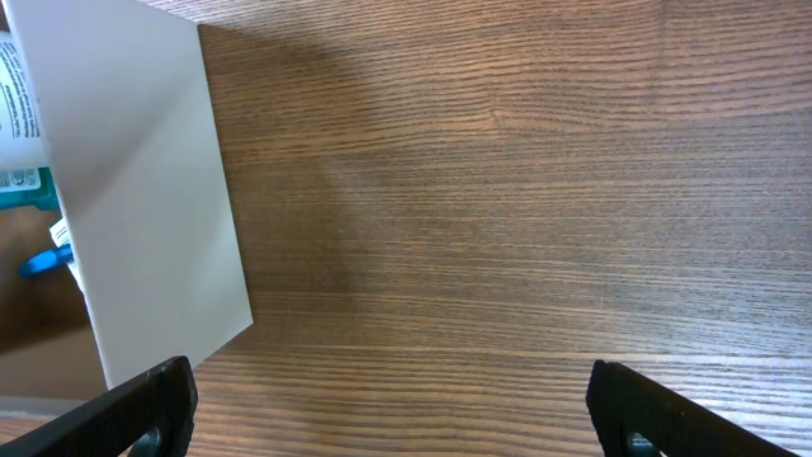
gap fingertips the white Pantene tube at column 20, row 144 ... 6.8 in
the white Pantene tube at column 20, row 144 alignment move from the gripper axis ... 5.8 in to the left, then 1.4 in up
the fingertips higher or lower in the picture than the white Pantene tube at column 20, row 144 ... lower
